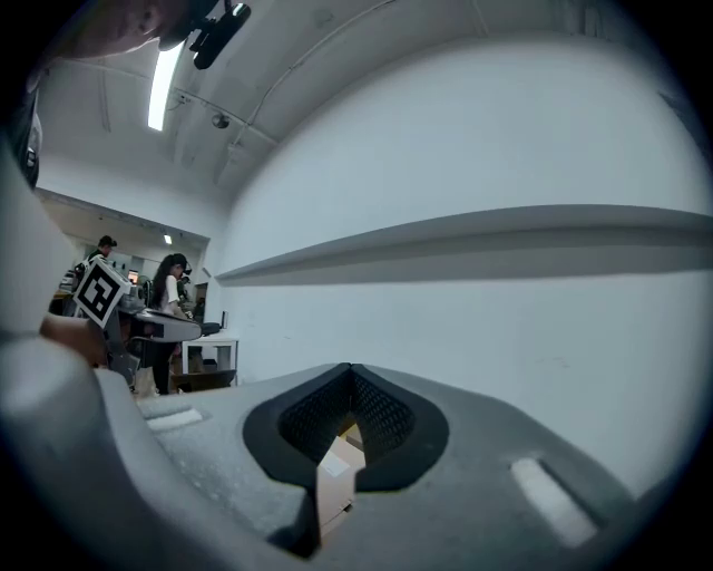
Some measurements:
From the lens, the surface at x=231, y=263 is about one hundred fifty-two centimetres away.
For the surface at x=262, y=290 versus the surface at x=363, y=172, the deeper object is the surface at x=262, y=290.
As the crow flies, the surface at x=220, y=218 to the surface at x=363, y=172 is two hundred seventy-two centimetres.
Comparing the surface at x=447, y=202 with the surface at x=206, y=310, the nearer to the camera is the surface at x=447, y=202.
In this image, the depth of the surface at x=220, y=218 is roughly two hundred fourteen centimetres.
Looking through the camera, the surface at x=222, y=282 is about two hundred seventeen centimetres away.
